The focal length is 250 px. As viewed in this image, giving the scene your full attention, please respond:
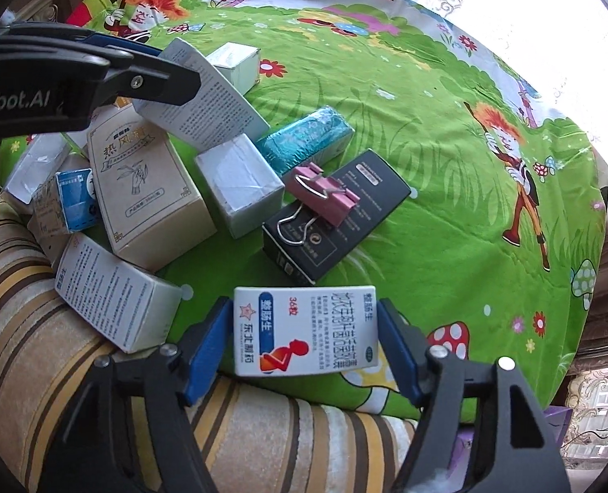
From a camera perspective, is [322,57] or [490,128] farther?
[490,128]

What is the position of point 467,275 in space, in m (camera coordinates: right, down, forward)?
(0.131, 0.025, 0.170)

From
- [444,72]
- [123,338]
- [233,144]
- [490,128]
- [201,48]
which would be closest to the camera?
[123,338]

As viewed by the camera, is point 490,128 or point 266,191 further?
point 490,128

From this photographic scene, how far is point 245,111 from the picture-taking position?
12.5 cm

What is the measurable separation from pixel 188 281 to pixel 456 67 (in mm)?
487

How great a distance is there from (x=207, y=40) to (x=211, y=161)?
0.244m

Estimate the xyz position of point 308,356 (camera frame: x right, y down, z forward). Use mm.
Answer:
(2, 48, 102)

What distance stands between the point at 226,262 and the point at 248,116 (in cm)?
8.9

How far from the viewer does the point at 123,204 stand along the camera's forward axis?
97 mm

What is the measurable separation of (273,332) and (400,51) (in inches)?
15.64

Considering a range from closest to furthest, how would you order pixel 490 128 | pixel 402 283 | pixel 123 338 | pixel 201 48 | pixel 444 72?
1. pixel 123 338
2. pixel 402 283
3. pixel 201 48
4. pixel 490 128
5. pixel 444 72

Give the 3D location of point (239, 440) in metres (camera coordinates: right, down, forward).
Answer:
(-0.028, 0.085, 0.082)

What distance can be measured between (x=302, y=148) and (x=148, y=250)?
0.354ft

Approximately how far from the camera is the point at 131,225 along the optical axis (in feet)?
0.314

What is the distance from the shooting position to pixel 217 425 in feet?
0.282

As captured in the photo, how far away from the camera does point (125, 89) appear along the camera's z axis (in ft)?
0.192

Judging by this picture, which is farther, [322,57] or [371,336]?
[322,57]

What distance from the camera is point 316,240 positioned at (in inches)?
4.68

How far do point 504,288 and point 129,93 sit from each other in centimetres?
28.8

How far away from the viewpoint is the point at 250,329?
0.103m

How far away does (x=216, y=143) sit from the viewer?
128mm

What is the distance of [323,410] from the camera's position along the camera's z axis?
0.123 metres
